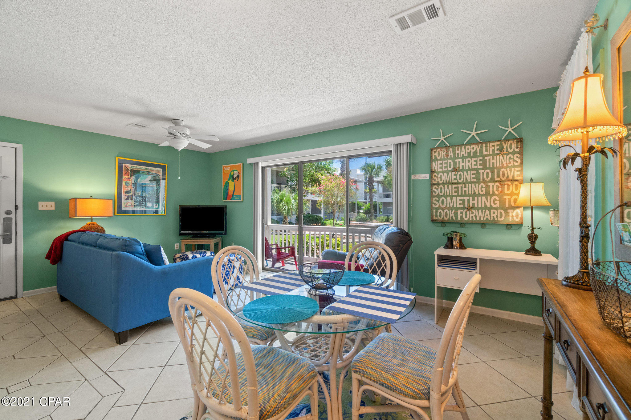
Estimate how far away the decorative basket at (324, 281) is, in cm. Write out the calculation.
Endpoints: (298, 271), (344, 271)
Actual size ≈ 26.5 cm
Size in the image = 344 - 298 = 46 px
Focal length ≈ 260 px
Depth = focal length × actual size / size in the image = 260 × 26.5 / 46 = 149.8 cm
